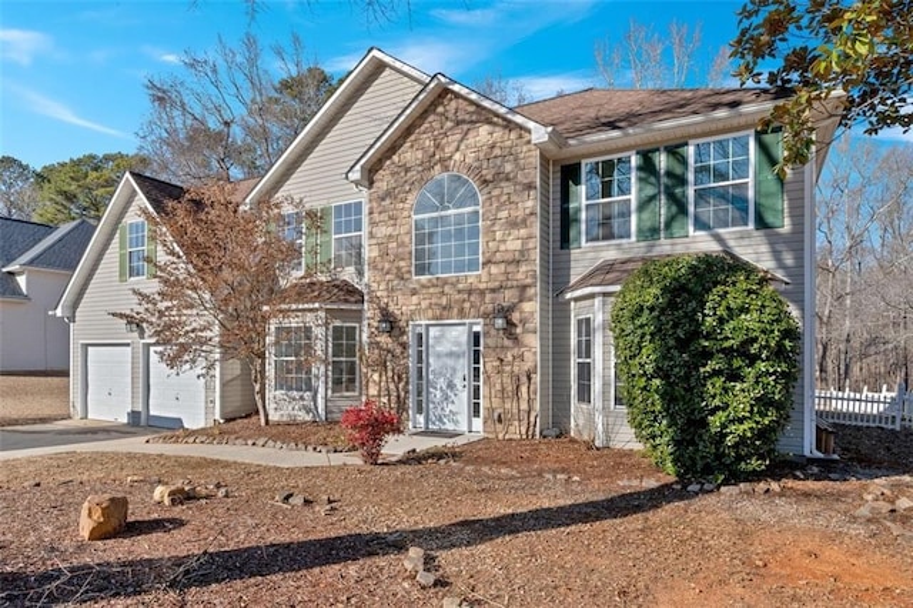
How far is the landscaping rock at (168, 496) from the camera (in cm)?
590.6
